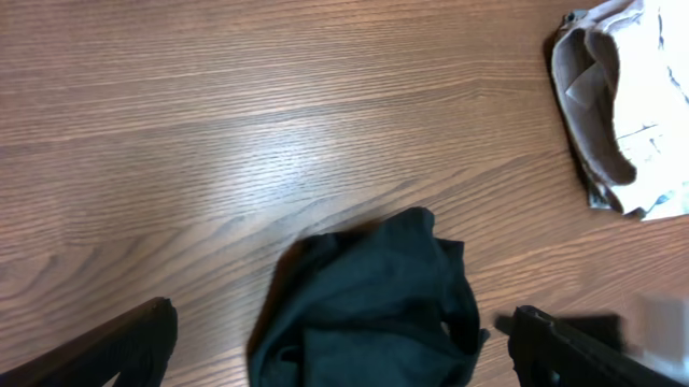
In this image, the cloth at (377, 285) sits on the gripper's right.
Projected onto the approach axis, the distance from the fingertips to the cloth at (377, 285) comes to 7.0 inches.
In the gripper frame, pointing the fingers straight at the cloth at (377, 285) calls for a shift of 1.1 inches right and 5.6 inches down.
